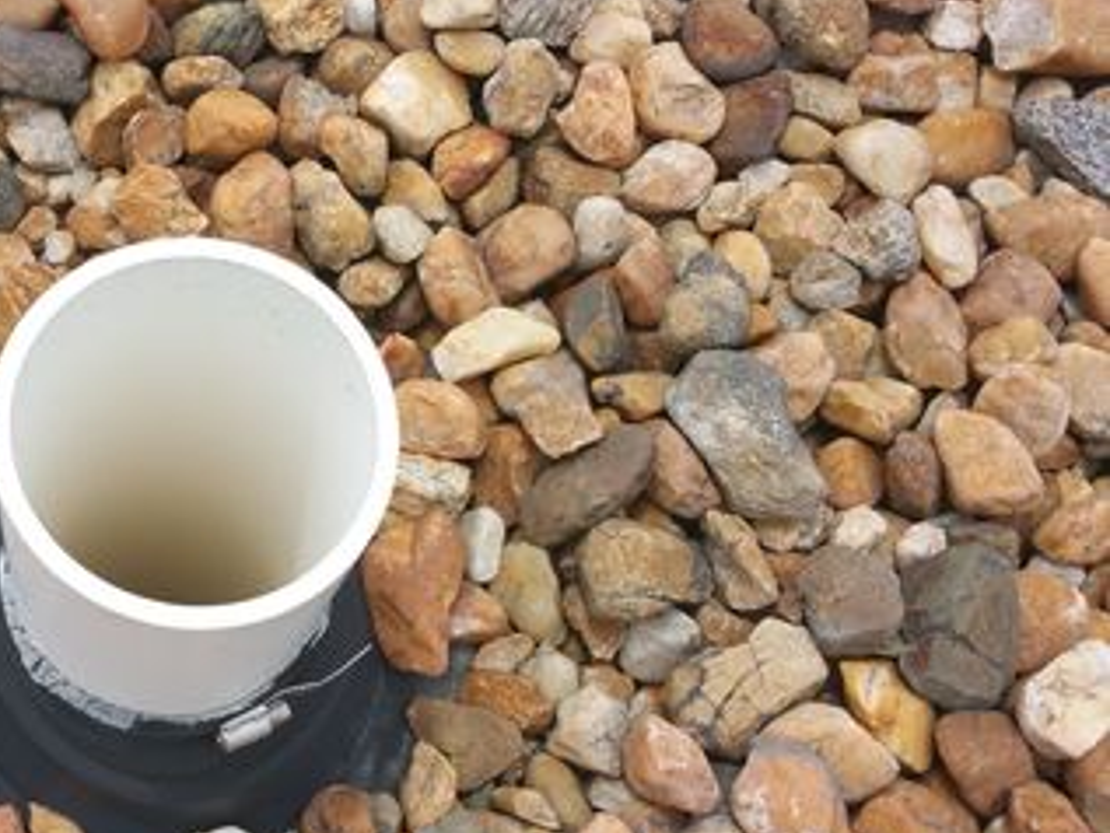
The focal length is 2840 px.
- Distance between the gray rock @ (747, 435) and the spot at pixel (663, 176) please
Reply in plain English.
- Between the gray rock @ (747, 435) and the spot at pixel (663, 176), the distance is 4 inches.
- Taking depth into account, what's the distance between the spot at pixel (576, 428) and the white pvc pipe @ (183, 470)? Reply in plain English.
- The distance separating the spot at pixel (576, 428) and the white pvc pipe @ (183, 470) is roughly 5 inches.
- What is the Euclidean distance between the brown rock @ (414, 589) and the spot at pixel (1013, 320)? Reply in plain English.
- The distance from the brown rock @ (414, 589) to the spot at pixel (1013, 320) is 9 inches.
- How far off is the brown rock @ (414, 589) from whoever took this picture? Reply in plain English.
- The brown rock @ (414, 589) sits 35 inches from the camera.
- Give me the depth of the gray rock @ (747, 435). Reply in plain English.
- The depth of the gray rock @ (747, 435) is 36 inches.
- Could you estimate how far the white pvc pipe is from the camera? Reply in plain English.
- Measured from the camera, the white pvc pipe is 35 inches away.
